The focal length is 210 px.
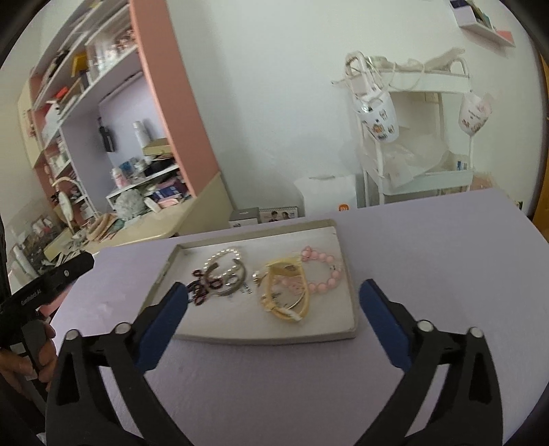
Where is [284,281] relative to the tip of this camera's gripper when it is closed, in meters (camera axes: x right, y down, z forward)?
(0.013, 0.041, 0.144)

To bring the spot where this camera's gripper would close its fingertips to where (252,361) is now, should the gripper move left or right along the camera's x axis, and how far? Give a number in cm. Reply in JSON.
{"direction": "left", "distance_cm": 2.5}

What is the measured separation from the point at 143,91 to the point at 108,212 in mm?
600

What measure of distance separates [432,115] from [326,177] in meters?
0.56

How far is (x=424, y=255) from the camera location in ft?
0.80

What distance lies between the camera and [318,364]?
17.7 centimetres

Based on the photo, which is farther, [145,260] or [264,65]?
[264,65]

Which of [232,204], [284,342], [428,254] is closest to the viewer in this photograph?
[284,342]

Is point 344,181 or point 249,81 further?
point 344,181

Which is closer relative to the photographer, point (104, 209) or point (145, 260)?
point (145, 260)

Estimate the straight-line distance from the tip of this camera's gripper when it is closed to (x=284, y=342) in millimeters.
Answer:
109

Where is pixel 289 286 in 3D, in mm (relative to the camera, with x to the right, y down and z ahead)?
(20, 83, 266)

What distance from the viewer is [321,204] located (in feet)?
2.69

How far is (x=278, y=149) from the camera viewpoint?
80.5 centimetres

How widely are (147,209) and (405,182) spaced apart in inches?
34.14

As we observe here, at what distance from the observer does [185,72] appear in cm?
62.4

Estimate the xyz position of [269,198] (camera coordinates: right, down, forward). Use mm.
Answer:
(-18, -111, 939)

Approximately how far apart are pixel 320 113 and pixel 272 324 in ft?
2.39

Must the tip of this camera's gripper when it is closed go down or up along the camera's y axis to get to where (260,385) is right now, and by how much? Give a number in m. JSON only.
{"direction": "down", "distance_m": 0.130}

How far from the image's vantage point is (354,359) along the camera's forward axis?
17.0 cm

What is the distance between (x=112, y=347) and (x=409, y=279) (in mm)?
291

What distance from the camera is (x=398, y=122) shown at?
66.0 cm

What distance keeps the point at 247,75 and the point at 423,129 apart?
0.73 metres

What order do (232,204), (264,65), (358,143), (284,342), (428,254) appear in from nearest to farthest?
(284,342) → (428,254) → (264,65) → (358,143) → (232,204)

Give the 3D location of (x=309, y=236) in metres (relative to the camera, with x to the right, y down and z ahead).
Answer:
(0.057, 0.021, 0.334)

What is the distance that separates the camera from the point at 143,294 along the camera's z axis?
0.33 meters

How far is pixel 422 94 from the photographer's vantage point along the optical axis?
572 mm
